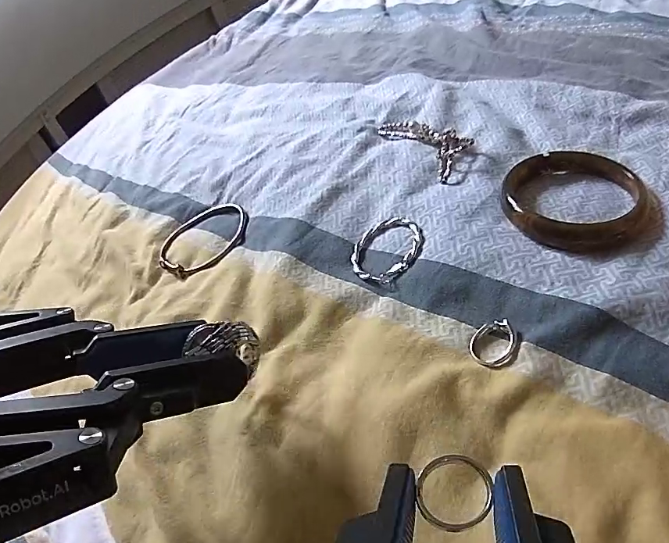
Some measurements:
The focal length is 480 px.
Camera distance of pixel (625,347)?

Roughly 15.5cm

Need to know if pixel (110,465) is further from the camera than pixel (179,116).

No

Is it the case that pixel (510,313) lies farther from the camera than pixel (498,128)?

No

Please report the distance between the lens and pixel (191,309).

Roughly 27.5cm

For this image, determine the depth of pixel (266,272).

Roughly 27.1cm

